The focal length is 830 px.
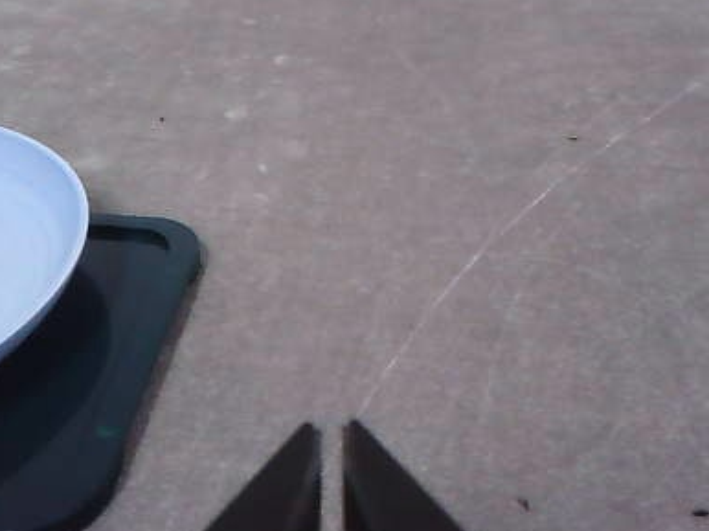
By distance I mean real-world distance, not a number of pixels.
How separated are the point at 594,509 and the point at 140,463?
0.142m

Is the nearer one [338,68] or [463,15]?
[338,68]

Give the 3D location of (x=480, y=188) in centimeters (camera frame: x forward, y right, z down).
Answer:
(41.2, 6.2, -3.8)

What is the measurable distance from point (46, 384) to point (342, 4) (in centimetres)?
43.0

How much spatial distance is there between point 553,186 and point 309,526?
34.7 cm

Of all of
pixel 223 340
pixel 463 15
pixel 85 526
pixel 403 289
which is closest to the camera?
pixel 85 526

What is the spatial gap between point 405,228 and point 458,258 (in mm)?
31

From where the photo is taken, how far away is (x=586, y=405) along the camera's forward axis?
0.966 feet

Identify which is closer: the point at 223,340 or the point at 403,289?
the point at 223,340

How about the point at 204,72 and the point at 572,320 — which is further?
the point at 204,72

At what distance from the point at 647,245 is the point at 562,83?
6.97 inches

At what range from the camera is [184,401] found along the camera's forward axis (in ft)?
0.941

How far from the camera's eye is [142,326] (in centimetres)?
30.8

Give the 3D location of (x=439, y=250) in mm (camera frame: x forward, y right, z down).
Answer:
(367, 38, -7)

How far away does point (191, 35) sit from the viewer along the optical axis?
1.847 feet

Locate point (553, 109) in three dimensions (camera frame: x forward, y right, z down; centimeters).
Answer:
(49.0, 11.7, -9.2)

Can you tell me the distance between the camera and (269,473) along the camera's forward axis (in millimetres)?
104

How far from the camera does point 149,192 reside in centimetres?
39.8

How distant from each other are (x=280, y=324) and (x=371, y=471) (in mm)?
220

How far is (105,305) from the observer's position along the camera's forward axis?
318 millimetres

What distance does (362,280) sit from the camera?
1.139 feet

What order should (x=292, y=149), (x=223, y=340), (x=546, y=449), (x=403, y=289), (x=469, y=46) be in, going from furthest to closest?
(x=469, y=46) > (x=292, y=149) > (x=403, y=289) > (x=223, y=340) > (x=546, y=449)

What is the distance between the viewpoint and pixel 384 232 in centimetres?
37.8
